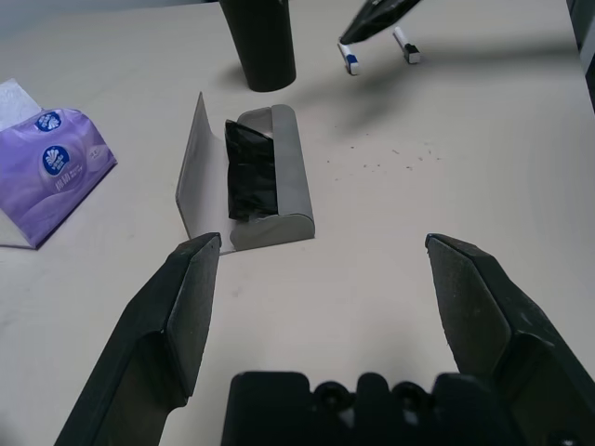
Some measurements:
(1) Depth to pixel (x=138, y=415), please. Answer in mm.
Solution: 72 mm
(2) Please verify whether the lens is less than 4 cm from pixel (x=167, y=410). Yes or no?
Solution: no
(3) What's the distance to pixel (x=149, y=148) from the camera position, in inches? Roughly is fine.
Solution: 15 in
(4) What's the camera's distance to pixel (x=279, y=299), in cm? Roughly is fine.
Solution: 22 cm
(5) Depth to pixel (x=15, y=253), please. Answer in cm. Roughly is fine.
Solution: 29 cm
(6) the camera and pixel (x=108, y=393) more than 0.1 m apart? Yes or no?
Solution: no
